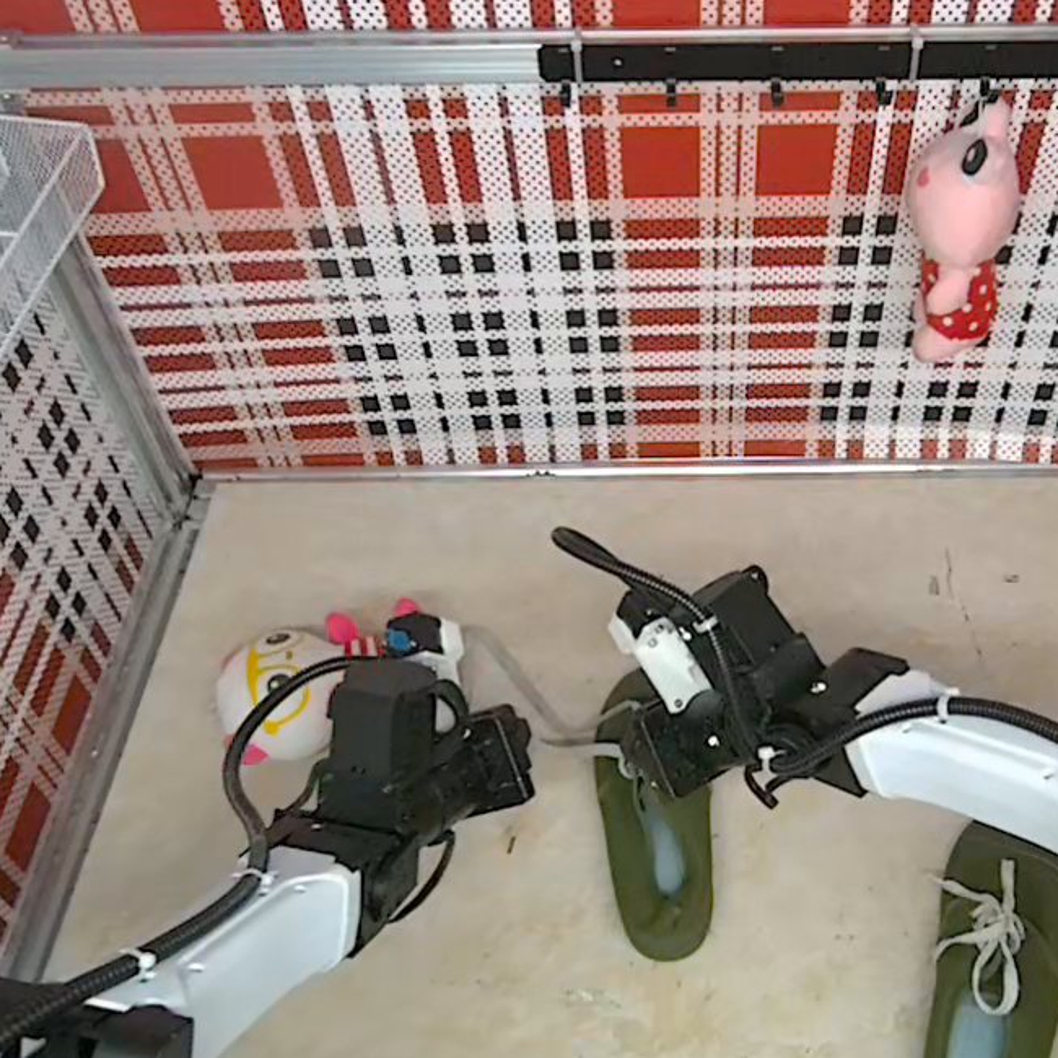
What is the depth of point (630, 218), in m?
1.06
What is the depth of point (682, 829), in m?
0.93
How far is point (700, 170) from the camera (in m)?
1.02
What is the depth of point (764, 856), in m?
0.97
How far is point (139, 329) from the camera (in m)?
1.14
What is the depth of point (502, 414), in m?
1.24
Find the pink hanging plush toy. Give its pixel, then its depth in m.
(962, 168), 0.919 m
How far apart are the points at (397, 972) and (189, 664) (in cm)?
37.6
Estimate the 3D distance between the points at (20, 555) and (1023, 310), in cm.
93.1
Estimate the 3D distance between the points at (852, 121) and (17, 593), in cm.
80.1
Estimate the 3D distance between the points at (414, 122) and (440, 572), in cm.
41.1
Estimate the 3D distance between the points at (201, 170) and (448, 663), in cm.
49.9
